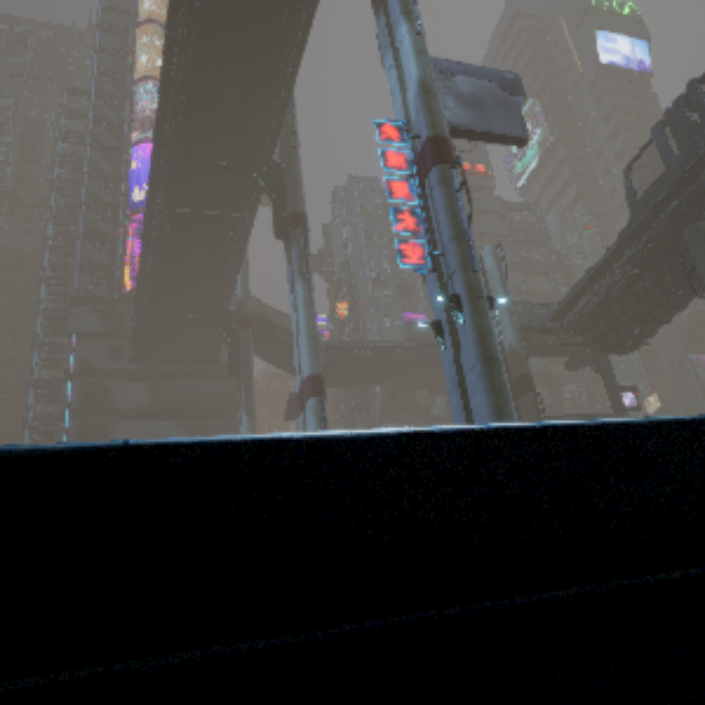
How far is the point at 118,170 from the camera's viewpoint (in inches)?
2619

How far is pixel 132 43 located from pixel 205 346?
31673 millimetres

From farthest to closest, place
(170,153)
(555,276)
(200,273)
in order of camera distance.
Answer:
(555,276) → (200,273) → (170,153)

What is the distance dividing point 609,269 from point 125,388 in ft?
124

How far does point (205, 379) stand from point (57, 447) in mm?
60862

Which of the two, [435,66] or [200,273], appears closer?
[435,66]

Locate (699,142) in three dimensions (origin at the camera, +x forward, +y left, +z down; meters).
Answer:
(26.29, -13.24, -8.04)

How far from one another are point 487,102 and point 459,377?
10904 mm

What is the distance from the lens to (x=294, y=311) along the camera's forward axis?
1461 inches

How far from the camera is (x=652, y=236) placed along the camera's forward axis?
29.6 meters

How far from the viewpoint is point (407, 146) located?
22.6m

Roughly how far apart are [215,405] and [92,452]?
59.7 meters

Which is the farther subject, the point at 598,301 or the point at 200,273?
the point at 200,273

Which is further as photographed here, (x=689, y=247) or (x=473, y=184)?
(x=473, y=184)

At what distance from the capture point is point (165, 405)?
194 feet

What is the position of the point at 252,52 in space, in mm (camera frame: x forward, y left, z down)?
(33967, 4351, -13553)

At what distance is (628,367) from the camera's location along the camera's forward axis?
72419 millimetres

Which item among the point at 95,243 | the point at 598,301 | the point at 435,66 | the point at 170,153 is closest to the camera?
the point at 435,66

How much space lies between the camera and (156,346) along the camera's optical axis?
57.0m

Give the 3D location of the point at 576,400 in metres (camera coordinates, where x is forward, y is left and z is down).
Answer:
(68.92, -21.20, 4.49)

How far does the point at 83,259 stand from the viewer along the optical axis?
6190cm

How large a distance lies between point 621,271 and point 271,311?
30.1 meters

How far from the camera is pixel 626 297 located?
32697 millimetres
